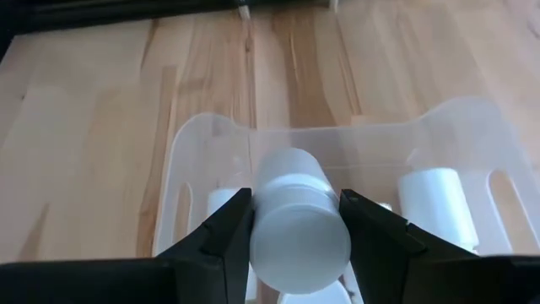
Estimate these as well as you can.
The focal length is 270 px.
> i need the depth for the small white cylindrical pill bottle at (297, 217)
Maybe 0.090m.
> I need the depth offset of the surface at (459, 169) relative to the surface at (240, 194), please.
0.125m farther.
> The surface at (435, 244) — depth?
0.063m or so.
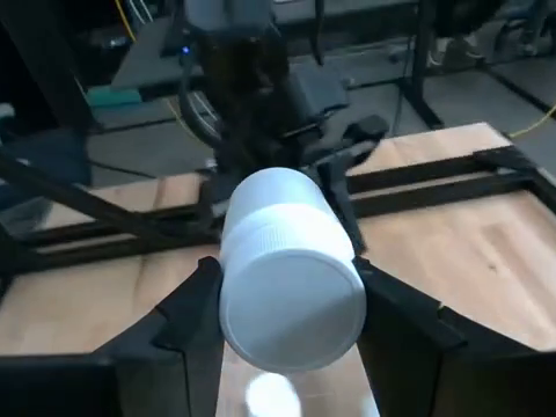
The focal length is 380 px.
> i need the depth for the bottle at (287, 269)
Maybe 0.086m.
> I need the depth offset of the surface at (408, 67) relative to the surface at (175, 275), please.
2.653m farther.
> The surface at (276, 57) — depth?
0.270m or so.
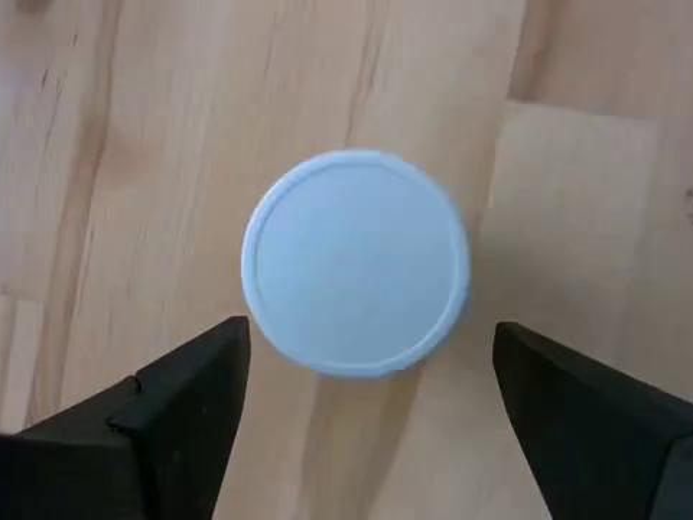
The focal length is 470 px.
> i need the depth for the white pill bottle at (355, 263)
Maybe 0.081m.
> The surface at (491, 162) — depth?
0.140m or so.
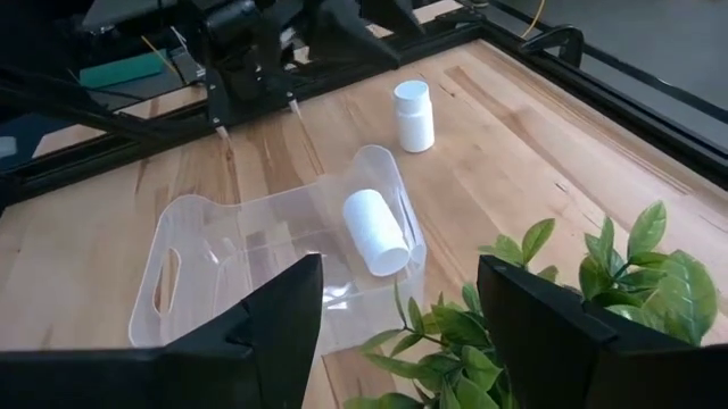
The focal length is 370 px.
> i need the depth for the smooth white plastic pill bottle at (375, 232)
Maybe 0.300m.
> The surface at (507, 359) — depth?
0.087m or so.
